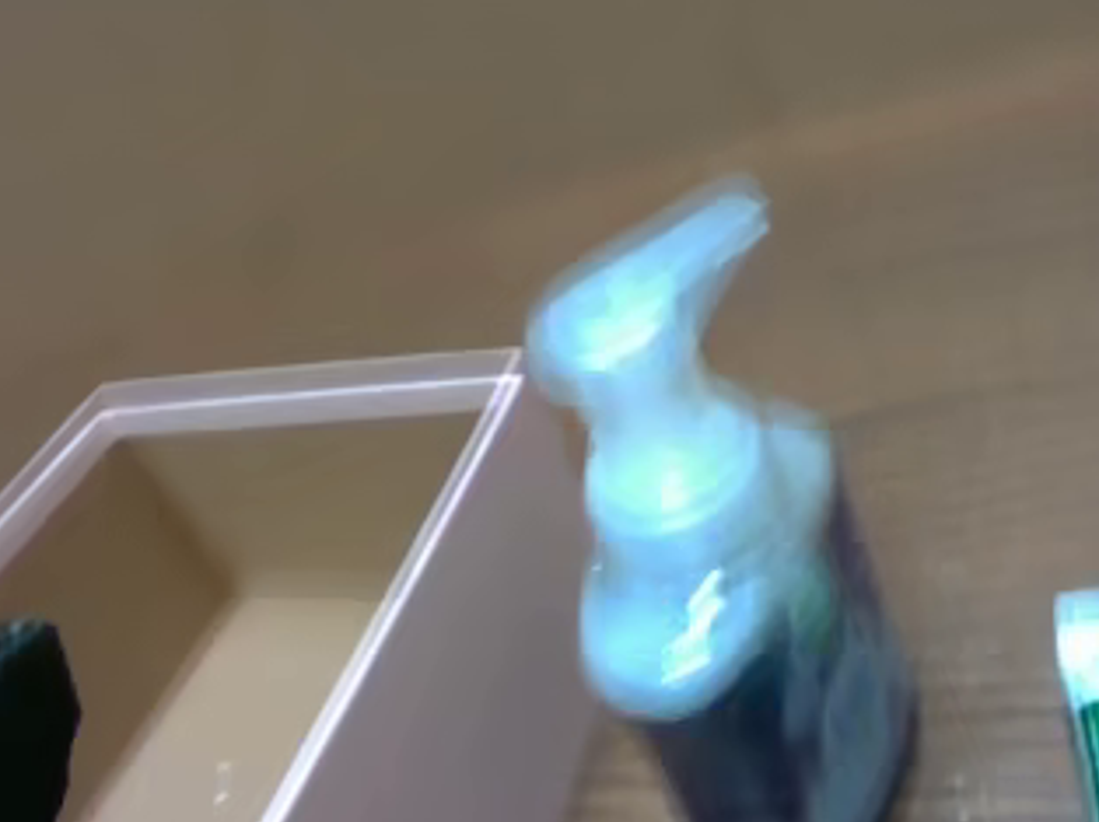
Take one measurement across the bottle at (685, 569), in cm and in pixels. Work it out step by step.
Physical size ≈ 6.4 cm
Opposite edges: (583, 601), (851, 519)
Size in the image = √((851 − 583)² + (601 − 519)²) = 280 px
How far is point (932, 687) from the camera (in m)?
0.315
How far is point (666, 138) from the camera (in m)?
0.655
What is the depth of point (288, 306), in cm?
68.1
